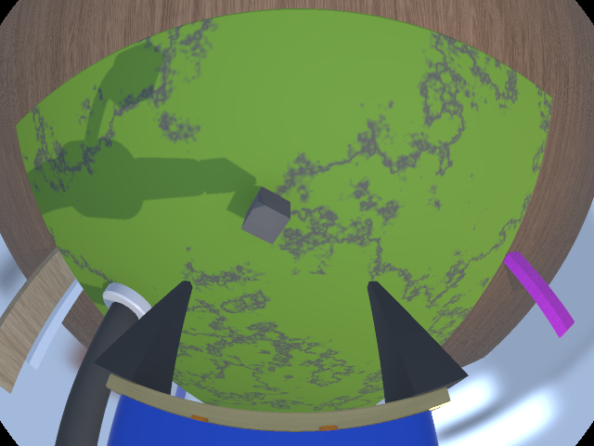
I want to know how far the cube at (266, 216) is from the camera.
Approximately 6.2 inches
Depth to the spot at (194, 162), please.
Approximately 6.4 inches
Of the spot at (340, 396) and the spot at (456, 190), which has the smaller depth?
The spot at (456, 190)
